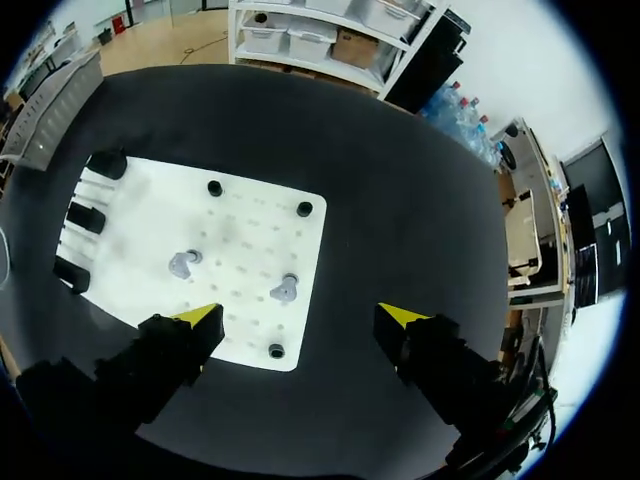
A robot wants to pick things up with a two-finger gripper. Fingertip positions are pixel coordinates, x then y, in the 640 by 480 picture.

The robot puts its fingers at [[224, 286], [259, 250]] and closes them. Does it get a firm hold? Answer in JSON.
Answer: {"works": false, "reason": "misses"}

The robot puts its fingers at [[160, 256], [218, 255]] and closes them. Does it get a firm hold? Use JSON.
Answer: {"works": true}

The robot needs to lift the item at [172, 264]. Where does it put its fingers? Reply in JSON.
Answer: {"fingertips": [[182, 289], [199, 238]]}

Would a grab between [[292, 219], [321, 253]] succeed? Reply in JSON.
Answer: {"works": false, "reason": "misses"}

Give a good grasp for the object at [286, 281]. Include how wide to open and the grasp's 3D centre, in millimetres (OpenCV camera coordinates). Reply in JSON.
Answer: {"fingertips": [[268, 272], [297, 308]], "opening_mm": 36, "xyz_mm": [-18, 44, 158]}

